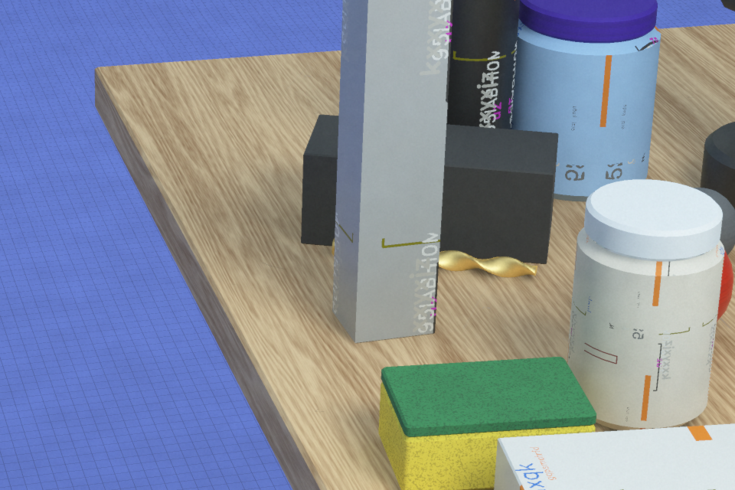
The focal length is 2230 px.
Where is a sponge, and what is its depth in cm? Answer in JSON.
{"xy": [470, 416], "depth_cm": 96.7}
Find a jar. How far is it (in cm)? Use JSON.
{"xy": [589, 87], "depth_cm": 123.7}
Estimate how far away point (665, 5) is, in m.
3.780
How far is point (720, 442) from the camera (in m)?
0.949
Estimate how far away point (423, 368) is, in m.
1.005
